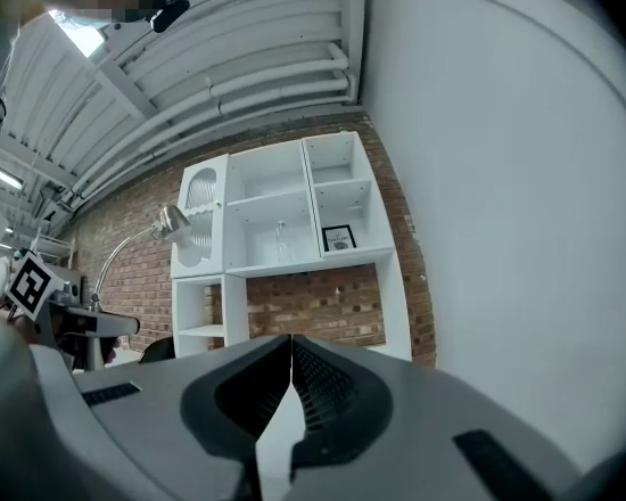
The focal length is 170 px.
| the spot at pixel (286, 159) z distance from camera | 90.5 cm |
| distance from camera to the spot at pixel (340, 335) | 85.3 cm |
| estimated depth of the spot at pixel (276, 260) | 89.7 cm |
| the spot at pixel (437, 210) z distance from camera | 74.9 cm |
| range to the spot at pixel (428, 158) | 72.7 cm |
